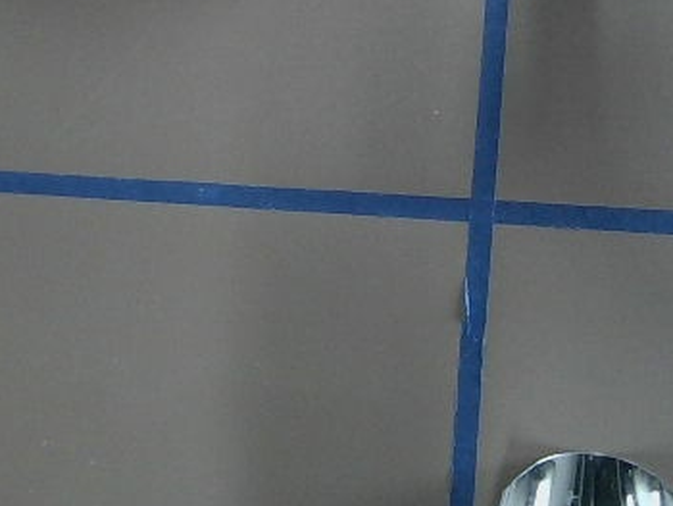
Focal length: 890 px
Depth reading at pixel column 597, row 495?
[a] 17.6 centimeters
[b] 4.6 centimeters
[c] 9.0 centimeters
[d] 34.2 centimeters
d
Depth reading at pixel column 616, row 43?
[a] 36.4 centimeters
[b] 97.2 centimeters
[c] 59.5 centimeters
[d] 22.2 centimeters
a
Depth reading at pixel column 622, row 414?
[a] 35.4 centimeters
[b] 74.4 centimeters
a
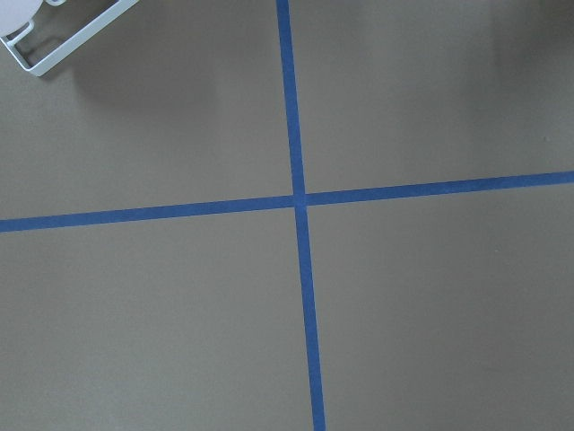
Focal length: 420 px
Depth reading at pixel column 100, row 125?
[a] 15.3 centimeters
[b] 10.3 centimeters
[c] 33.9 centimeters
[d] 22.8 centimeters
c
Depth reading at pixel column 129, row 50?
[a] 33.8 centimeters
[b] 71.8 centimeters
a
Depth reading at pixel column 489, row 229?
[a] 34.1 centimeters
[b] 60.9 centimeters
a
